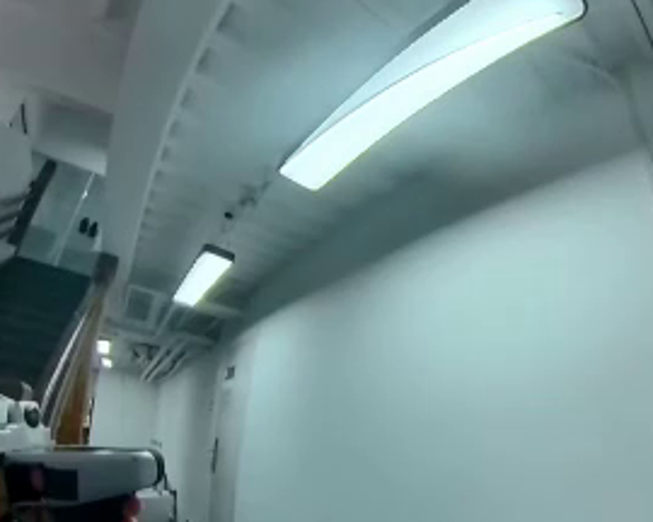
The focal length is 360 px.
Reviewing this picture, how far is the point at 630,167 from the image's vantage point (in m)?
0.899

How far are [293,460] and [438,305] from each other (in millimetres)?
1270

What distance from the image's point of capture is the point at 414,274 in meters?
1.601

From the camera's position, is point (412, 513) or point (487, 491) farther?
point (412, 513)

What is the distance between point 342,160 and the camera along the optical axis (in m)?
1.407

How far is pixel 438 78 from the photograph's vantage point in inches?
39.87

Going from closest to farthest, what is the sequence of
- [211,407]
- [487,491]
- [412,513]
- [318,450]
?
[487,491] < [412,513] < [318,450] < [211,407]

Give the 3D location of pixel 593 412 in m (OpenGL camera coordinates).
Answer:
(0.668, -0.362, -0.701)

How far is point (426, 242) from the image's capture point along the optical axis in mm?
1624

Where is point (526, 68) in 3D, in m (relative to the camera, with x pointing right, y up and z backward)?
(0.691, 0.785, -1.261)

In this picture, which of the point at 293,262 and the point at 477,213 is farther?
the point at 293,262

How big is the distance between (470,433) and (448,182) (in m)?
1.141

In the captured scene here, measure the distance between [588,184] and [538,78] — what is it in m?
0.543

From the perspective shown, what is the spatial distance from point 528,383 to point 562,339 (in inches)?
6.62

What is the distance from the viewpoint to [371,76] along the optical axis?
1067 millimetres

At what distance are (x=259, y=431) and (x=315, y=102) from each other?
2040 mm

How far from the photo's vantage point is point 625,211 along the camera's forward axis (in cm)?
85.9

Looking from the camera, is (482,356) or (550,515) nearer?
(550,515)

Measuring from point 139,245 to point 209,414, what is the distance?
1.775m

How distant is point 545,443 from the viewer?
2.553 feet

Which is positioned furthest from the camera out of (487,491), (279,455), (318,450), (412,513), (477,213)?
(279,455)

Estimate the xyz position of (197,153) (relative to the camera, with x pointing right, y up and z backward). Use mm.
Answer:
(-688, 574, -2066)

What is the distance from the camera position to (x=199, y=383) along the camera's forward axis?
14.497 feet
